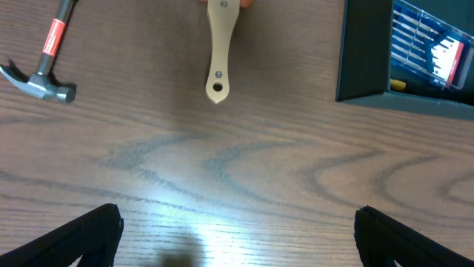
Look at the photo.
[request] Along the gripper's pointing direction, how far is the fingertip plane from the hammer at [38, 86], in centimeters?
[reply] 15.3 cm from the fingertips.
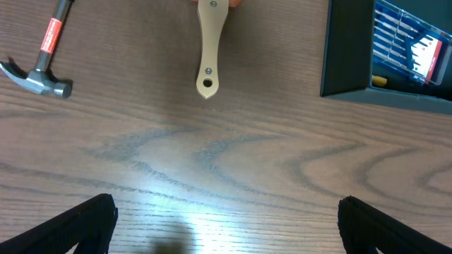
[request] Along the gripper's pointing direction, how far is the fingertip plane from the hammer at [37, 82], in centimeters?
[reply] 15.3 cm from the fingertips.
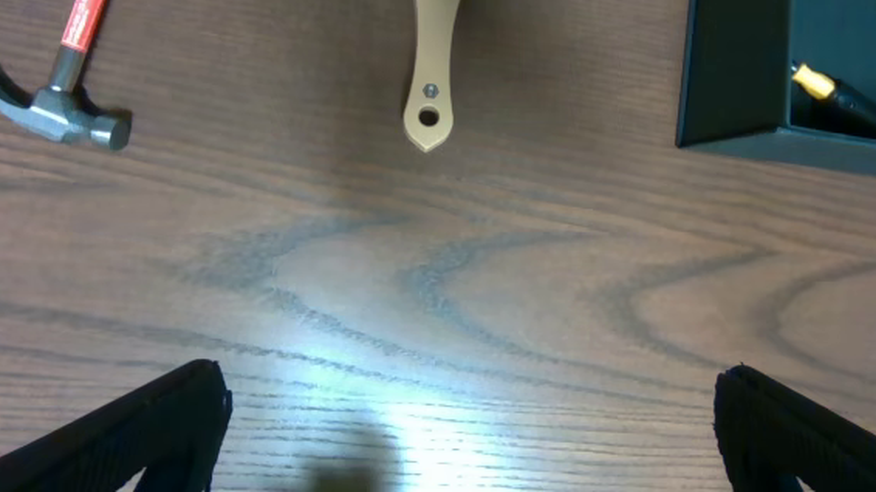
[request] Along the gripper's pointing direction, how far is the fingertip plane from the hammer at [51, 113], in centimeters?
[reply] 15.2 cm from the fingertips.
